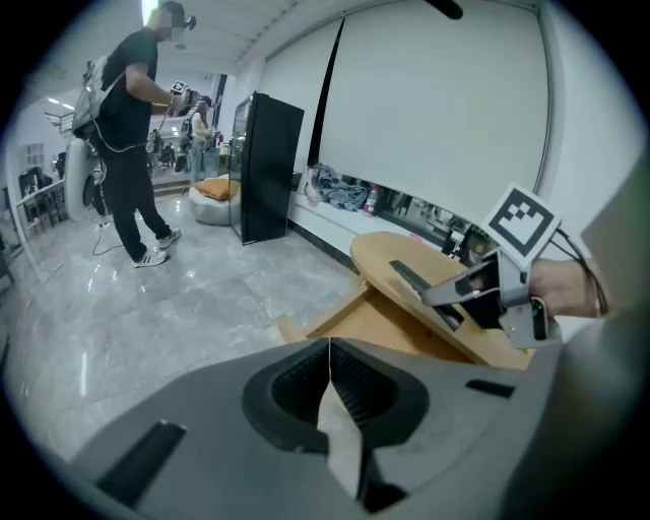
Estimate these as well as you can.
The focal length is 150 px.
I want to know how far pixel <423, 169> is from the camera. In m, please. approx. 0.760 m
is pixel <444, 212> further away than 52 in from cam no
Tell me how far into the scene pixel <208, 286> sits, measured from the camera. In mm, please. approx. 705 mm
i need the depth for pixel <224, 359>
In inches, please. approx. 17.8 in
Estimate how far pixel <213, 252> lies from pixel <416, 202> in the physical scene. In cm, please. approx. 151.9 cm
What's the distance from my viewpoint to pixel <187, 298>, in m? approx. 0.604 m
